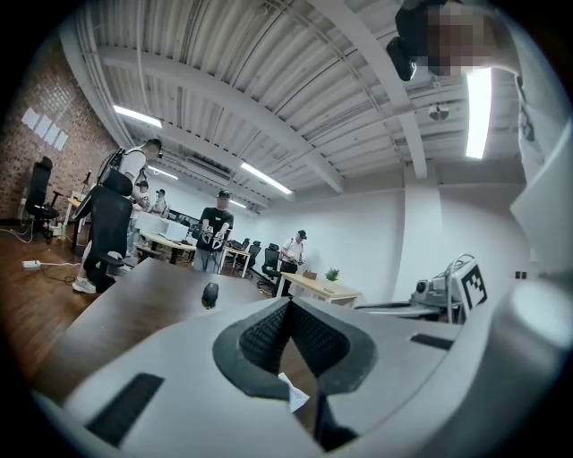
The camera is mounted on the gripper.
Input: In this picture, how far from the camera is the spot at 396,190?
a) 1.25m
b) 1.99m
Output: b
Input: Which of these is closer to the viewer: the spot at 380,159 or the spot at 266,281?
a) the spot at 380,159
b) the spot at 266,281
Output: a
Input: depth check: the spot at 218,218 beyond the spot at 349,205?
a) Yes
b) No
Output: b
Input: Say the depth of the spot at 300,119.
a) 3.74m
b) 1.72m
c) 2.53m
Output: b
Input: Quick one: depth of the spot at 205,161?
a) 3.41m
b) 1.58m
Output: a
